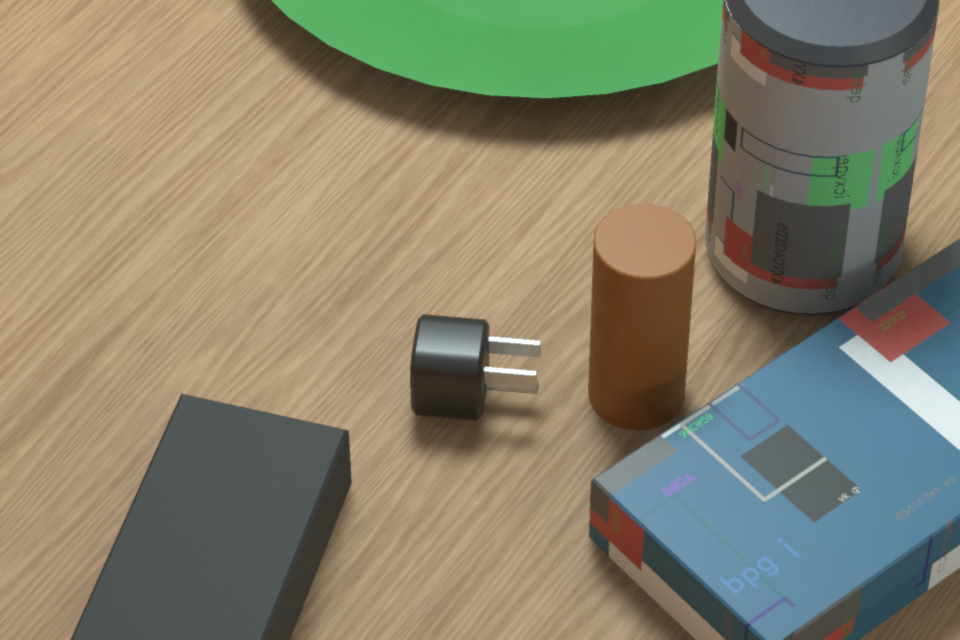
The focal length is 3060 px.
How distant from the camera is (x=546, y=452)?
0.972 m

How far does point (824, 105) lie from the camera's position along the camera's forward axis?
0.931 m

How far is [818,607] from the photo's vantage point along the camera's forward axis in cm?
89.4

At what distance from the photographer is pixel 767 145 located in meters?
0.952

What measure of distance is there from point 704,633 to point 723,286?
14.7 cm

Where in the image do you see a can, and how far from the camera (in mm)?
(815, 147), 945 mm

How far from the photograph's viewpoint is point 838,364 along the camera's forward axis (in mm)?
955

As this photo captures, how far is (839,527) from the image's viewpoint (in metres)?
0.914

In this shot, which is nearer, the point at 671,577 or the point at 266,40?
the point at 671,577

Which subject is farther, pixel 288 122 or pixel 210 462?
pixel 288 122

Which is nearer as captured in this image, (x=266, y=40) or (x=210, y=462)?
(x=210, y=462)

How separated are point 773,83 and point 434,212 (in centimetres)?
15.5

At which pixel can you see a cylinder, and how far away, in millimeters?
(640,315), 935 millimeters

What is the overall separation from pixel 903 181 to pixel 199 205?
24.0cm

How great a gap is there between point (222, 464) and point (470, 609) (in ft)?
0.287

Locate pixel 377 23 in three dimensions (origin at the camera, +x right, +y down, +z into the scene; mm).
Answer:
(-36, -105, 1083)

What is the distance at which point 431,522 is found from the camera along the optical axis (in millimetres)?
953

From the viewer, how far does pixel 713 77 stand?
3.553 ft

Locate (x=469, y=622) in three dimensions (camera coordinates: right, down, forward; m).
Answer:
(-0.003, 0.092, 0.928)
